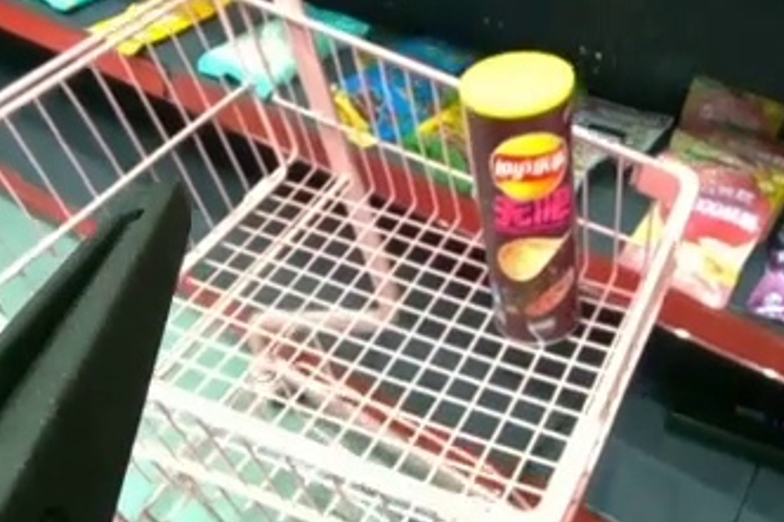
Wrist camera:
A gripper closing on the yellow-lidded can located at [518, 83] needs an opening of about 6 centimetres.
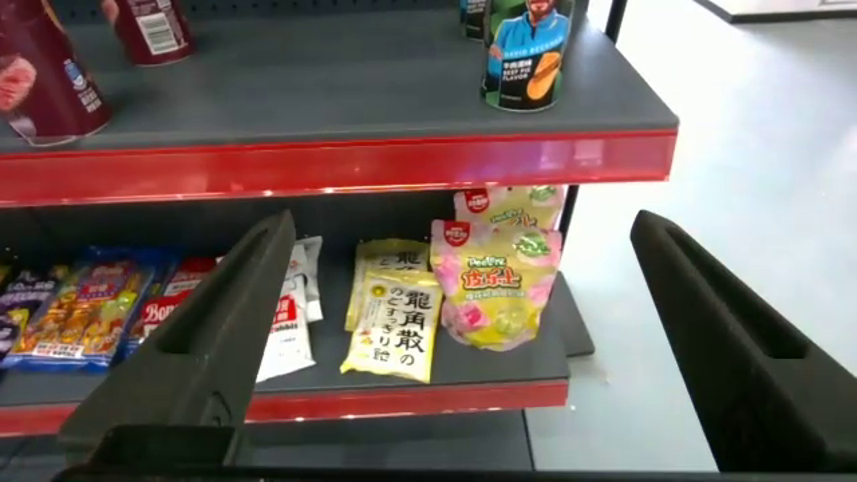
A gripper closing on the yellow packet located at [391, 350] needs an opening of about 12 centimetres.
